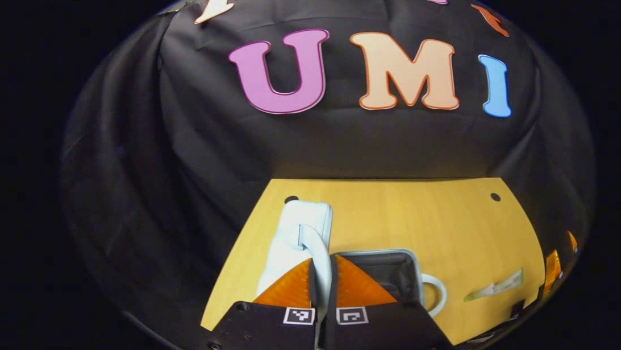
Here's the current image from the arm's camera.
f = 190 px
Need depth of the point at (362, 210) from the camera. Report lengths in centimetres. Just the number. 56.9
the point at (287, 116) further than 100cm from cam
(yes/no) no
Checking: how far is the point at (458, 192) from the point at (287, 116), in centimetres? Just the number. 72.3
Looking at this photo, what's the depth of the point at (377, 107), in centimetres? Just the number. 51.8
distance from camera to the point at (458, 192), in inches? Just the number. 20.9
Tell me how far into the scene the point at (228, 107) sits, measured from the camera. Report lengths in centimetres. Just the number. 60.4
